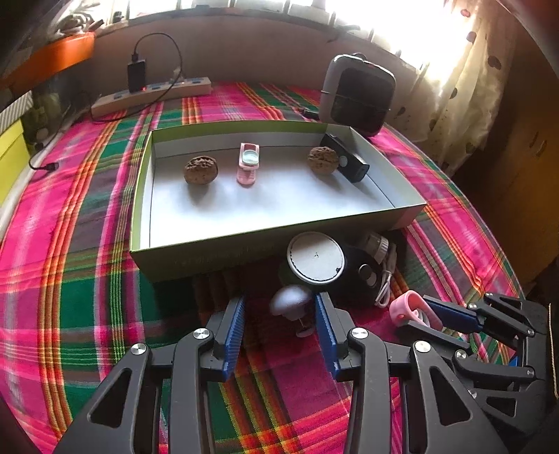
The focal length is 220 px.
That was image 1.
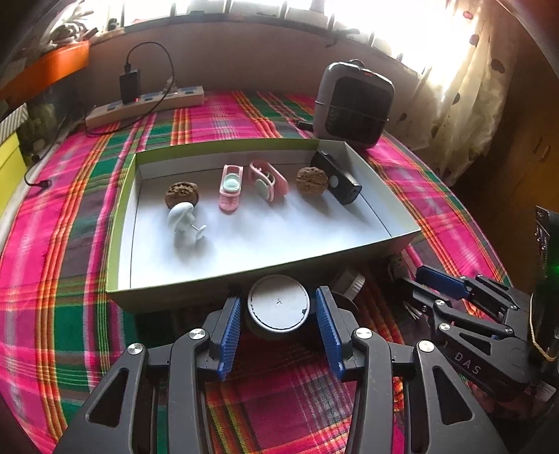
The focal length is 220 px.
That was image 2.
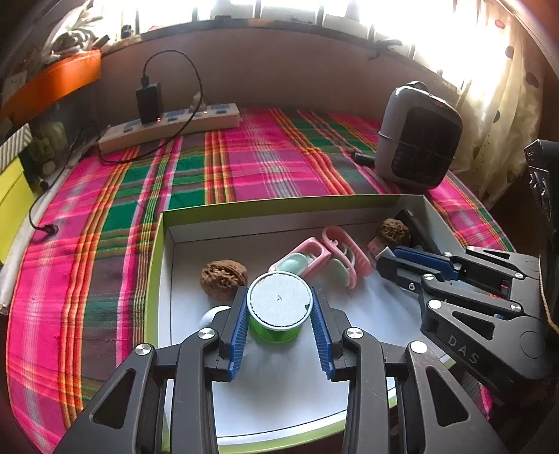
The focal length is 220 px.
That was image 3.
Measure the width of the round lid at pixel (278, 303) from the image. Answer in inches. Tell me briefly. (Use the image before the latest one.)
About 1.3 in.

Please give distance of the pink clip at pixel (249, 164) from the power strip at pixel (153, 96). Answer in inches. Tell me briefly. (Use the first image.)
About 12.6 in.

